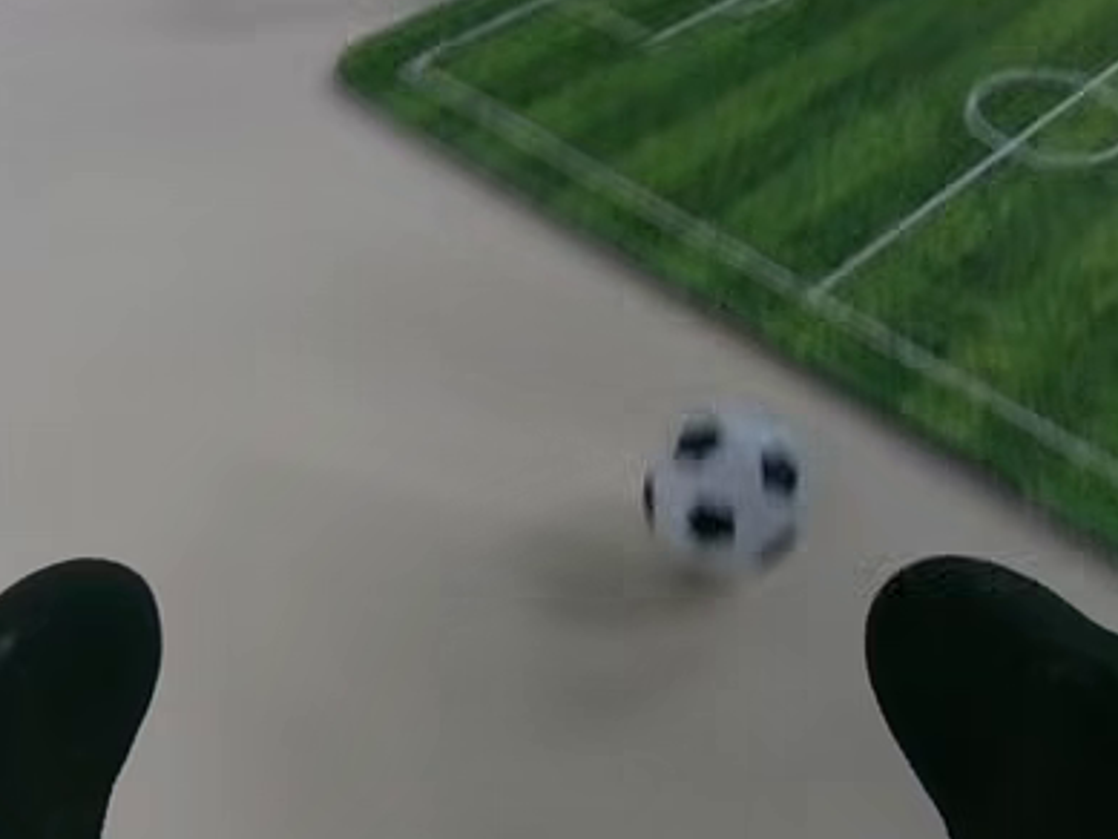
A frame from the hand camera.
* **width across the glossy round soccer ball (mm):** 23
